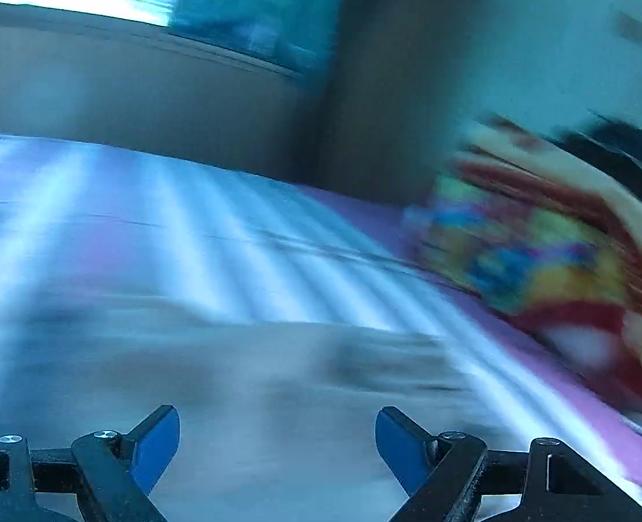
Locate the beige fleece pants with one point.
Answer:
[220,367]

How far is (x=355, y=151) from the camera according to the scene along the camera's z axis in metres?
2.015

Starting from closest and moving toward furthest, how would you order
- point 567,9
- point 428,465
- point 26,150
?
point 428,465, point 26,150, point 567,9

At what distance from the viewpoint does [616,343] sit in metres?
0.578

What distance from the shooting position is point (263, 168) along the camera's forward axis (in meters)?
1.910

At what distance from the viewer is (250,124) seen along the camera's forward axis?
182.3cm

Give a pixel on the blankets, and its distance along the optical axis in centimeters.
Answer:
(554, 246), 70.8 centimeters

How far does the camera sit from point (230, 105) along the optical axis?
1.758 meters

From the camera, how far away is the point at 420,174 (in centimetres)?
180.9

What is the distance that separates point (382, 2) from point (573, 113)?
42.67 inches

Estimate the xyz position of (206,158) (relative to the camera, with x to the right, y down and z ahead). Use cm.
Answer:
(-48.4, -45.0, 176.7)

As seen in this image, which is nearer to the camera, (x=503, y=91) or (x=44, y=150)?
(x=44, y=150)

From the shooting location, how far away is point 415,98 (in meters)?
1.887

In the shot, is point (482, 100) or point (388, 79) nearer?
point (482, 100)

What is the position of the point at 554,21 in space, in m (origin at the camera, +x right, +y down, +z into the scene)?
(0.875, -0.908, 1.241)

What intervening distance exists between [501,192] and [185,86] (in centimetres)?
135.8

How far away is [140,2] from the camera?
1.585 meters

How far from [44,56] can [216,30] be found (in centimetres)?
80.9

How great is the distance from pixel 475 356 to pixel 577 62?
1250mm
